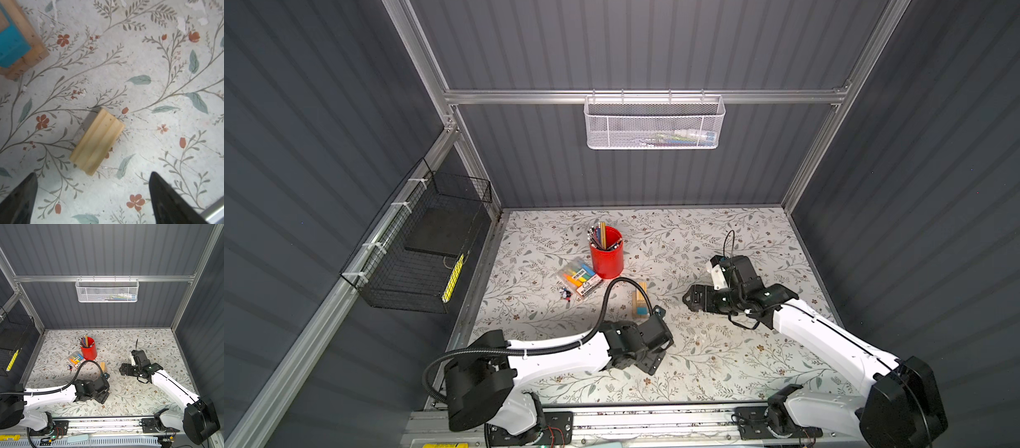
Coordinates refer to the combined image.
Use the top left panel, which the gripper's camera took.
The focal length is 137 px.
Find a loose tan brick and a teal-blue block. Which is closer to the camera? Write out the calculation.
Loose tan brick: pixel (97, 141), depth ~ 13.8 cm
Teal-blue block: pixel (7, 48), depth ~ 10.9 cm
Compare the depths: 10.9 < 13.8
Closer: teal-blue block
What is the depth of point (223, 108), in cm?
15.0
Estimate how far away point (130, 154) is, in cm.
15.2
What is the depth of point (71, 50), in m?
0.153
